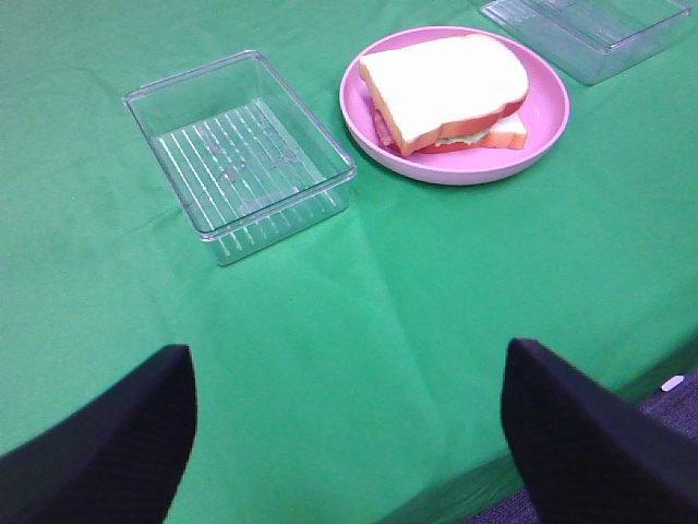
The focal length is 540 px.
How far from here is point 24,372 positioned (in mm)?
376

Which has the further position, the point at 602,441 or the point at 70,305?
the point at 70,305

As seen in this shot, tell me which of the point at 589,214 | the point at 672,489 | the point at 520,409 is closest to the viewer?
the point at 672,489

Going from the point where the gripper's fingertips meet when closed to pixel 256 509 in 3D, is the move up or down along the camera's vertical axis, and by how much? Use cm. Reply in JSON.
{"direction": "down", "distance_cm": 12.9}

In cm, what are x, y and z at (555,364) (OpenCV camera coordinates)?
(4.0, 2.4, 10.4)

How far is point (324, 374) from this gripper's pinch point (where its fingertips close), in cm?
25.8

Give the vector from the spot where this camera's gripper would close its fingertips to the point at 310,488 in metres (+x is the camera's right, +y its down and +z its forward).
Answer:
(-0.022, 0.119, 0.207)

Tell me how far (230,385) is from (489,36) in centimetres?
41.5

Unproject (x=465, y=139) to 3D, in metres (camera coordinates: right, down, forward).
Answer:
(0.104, -0.088, 0.477)

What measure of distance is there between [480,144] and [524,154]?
0.129ft

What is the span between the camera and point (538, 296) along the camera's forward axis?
40.6 cm

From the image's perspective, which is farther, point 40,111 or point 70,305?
point 40,111

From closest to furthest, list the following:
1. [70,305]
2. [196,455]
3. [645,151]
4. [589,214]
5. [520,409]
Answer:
[520,409] → [196,455] → [70,305] → [589,214] → [645,151]

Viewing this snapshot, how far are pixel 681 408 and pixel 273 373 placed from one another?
3.380ft

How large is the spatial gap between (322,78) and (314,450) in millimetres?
380

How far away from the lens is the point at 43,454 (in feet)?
0.247

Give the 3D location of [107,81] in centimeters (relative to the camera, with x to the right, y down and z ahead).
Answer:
(-25.3, -16.6, 57.4)

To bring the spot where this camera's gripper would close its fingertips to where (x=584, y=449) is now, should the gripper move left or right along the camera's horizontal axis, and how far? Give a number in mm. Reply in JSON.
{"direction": "right", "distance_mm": 37}

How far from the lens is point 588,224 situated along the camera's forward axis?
44.6cm

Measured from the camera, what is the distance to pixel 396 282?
0.415 m

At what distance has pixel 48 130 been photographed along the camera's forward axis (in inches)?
20.80

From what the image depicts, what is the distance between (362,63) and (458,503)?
370 millimetres

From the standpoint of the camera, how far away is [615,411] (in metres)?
0.087

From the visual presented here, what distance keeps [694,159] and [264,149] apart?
390 millimetres

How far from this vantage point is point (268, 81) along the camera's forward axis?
514 millimetres

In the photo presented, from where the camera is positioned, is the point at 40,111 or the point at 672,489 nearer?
the point at 672,489

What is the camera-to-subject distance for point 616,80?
56.0cm
